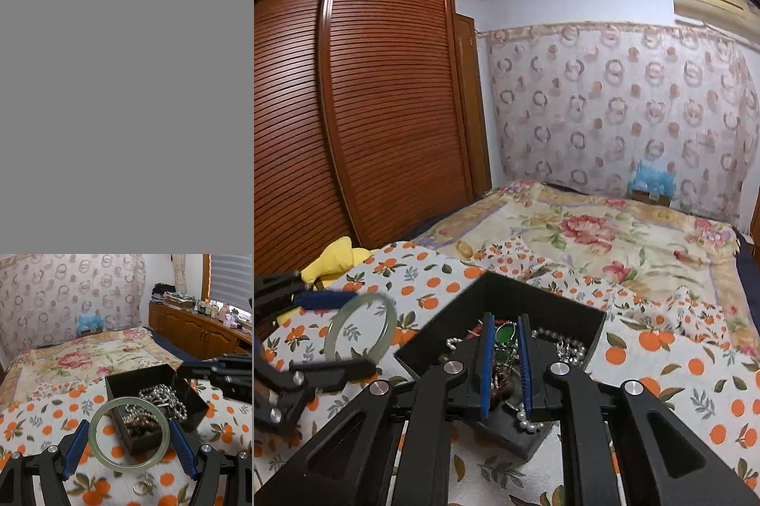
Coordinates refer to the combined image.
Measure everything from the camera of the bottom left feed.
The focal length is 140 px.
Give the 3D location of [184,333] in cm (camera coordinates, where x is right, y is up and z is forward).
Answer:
(72.6, 59.2, 155.6)

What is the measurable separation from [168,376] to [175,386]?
1.01 inches

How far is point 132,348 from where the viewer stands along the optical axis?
108.8 cm

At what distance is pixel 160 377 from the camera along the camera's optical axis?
0.28m

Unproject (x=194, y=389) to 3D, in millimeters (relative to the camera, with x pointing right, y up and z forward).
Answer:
(159, -21, 292)

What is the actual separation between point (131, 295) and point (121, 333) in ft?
3.04

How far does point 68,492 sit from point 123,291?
2175 mm

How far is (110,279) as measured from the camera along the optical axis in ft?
5.18

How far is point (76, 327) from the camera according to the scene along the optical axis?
1829mm

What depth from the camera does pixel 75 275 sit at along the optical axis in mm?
1381

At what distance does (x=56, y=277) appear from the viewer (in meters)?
1.28

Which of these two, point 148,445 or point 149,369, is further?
point 149,369

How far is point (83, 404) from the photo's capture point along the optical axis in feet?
0.86

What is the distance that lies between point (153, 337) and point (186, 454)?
1.33 m

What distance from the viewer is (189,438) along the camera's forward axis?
0.08m

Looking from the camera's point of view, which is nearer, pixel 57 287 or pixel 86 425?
pixel 86 425

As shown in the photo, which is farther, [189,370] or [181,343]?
[181,343]
